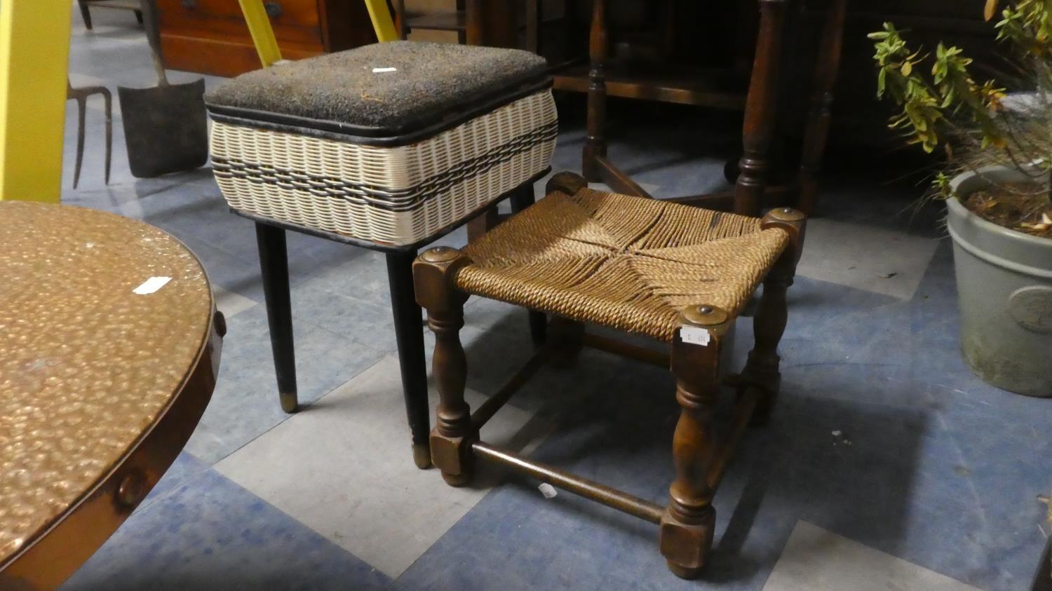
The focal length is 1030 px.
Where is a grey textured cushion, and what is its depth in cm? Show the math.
Location: (382, 92)
Edges: (205, 98), (546, 66)
Size in pixels = sqrt((546 - 205)^2 + (98 - 66)^2) = 342 px
True size ≈ 47.0 cm
Depth = focal length * true size / size in pixels = 1030 * 47.0 / 342 = 141.5 cm
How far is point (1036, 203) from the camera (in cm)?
166.0
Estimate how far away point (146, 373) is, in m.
0.79
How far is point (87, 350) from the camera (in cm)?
80.9
